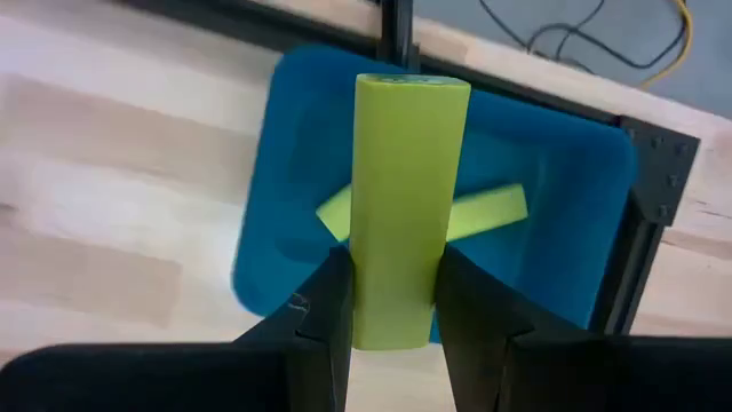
In this picture, how far from the camera is the spot at pixel (x=570, y=205)?
A) 222 millimetres
B) 393 millimetres
A)
Estimate depth: the spot at pixel (x=579, y=298).
A) 111 millimetres
B) 204 millimetres
B)
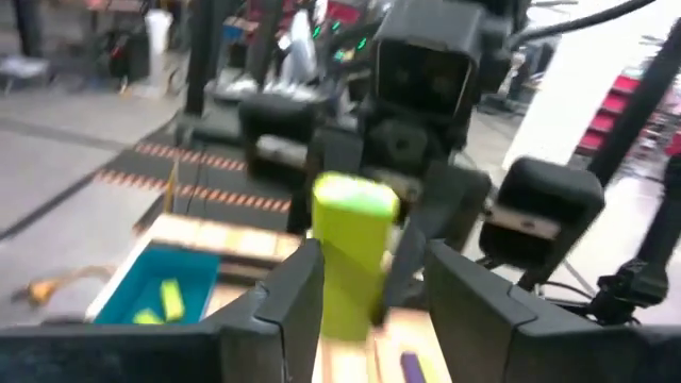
In this picture, how far from the camera is the spot at pixel (x=212, y=111)?
A) 1746 millimetres
B) 1012 millimetres
B)
Estimate depth: the spot at pixel (x=134, y=159).
A) 1448 millimetres
B) 2637 millimetres
C) 4800 millimetres
D) 796 millimetres
B)
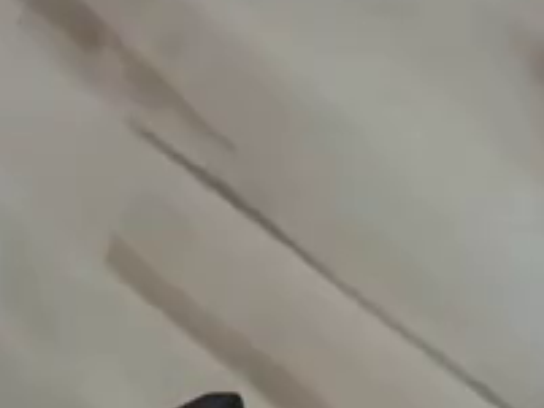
In this picture, how far from the camera is the spot at pixel (x=128, y=339)?
A) 296 millimetres
B) 447 millimetres
A)
Estimate depth: the spot at pixel (x=101, y=149).
A) 297 millimetres
B) 622 millimetres
A)
